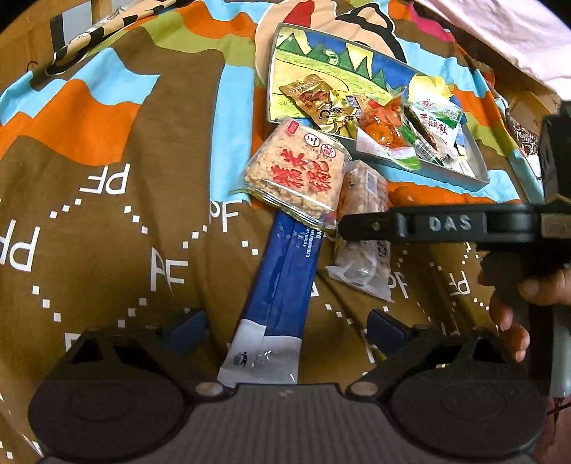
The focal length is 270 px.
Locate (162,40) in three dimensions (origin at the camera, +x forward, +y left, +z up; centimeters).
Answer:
(21.6, 14.9, 24.7)

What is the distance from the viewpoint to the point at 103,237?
119 mm

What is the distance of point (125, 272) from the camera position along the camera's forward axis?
0.121m

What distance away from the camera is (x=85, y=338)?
72 mm

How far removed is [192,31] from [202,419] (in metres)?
0.412

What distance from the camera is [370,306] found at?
0.187m

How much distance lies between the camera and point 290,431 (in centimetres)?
4.6

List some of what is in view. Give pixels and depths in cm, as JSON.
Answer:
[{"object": "barcode", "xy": [371, 182], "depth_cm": 23.7}, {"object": "long blue packet", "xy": [282, 275], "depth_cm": 17.5}, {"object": "grey tray", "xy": [425, 166], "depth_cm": 29.3}]

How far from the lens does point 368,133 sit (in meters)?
0.258

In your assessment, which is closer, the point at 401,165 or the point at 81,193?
the point at 81,193

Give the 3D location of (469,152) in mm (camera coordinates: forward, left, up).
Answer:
(357, -315, 165)

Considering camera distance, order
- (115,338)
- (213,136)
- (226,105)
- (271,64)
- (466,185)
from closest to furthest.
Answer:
(115,338), (213,136), (226,105), (271,64), (466,185)

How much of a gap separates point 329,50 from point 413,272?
381mm

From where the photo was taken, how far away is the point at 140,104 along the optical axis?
17.1 centimetres

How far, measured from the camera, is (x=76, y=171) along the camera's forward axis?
0.122m

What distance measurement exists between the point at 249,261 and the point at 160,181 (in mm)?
82

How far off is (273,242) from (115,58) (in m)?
0.229

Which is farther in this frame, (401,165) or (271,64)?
(271,64)
